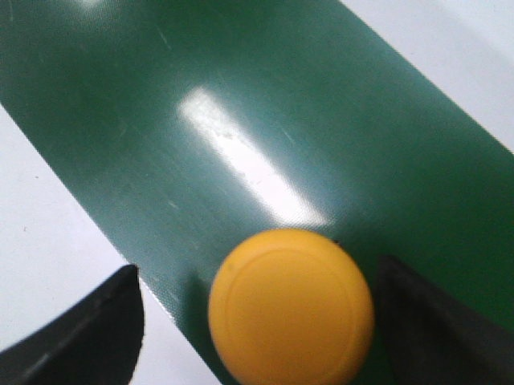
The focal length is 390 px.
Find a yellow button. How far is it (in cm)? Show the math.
Position in the image: (291, 305)
Opposite edges: (209, 307), (372, 307)
Size in the image = 372 − 209 = 163 px
Actual size ≈ 4.4 cm
Depth = focal length × actual size / size in the image = 390 × 4.4 / 163 = 10.5 cm
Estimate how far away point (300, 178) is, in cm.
16.1
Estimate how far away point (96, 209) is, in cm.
16.8
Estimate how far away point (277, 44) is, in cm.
16.7
